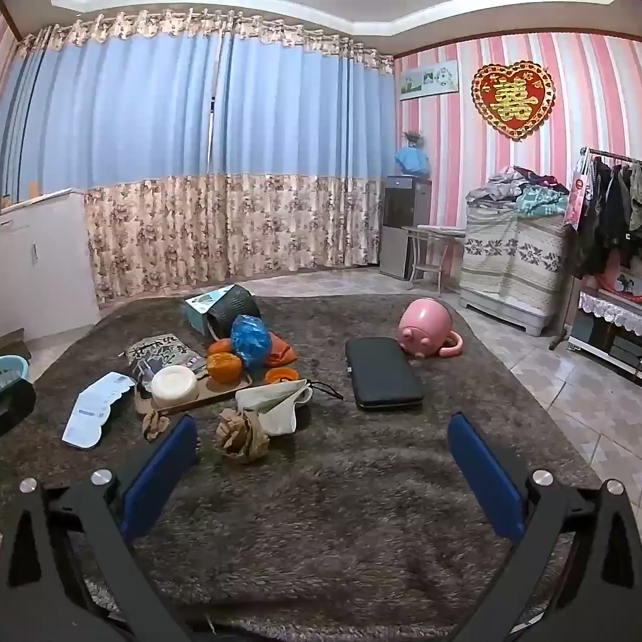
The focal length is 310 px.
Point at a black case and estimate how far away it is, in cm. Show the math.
Pixel: (384, 373)
Edge pixels: (349, 377), (412, 369)
Size in the image = √((412 − 349)² + (377 − 369)²) = 64 px
Real size ≈ 8.2 cm
Distance = focal length × real size / size in the image = 310 × 8.2 / 64 = 39.7 cm
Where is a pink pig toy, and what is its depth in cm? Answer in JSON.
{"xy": [426, 329], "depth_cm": 42.1}
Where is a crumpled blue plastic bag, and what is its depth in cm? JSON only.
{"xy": [249, 339], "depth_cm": 38.6}
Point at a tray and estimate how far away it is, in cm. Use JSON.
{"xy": [194, 395], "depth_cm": 32.8}
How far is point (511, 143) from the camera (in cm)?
181.6
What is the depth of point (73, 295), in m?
1.39
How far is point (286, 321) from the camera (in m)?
0.53
